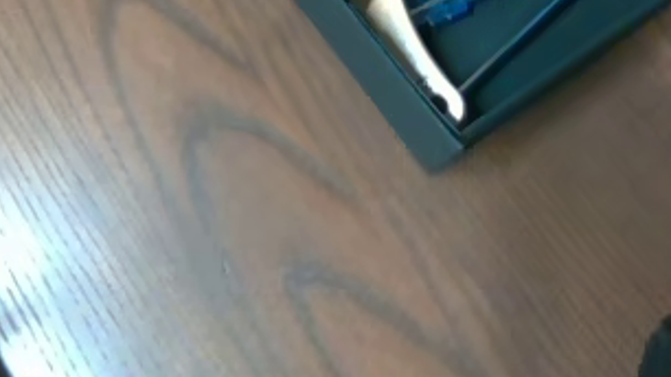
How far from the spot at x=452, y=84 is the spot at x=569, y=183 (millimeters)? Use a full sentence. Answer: The real-world distance between the spot at x=569, y=183 and the spot at x=452, y=84 is approximately 79mm.
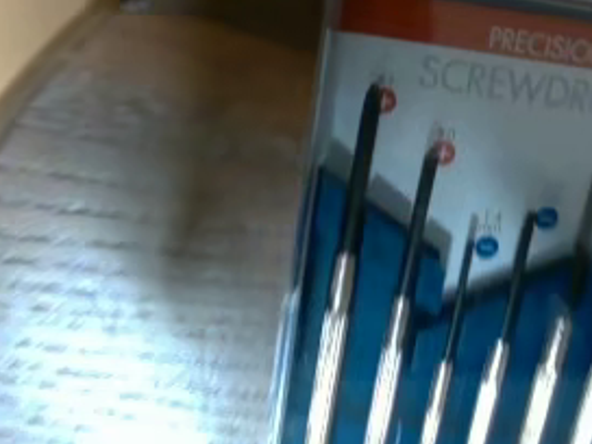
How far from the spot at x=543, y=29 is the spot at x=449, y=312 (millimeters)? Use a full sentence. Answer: The real-world distance between the spot at x=449, y=312 and the spot at x=543, y=29 is approximately 50mm.
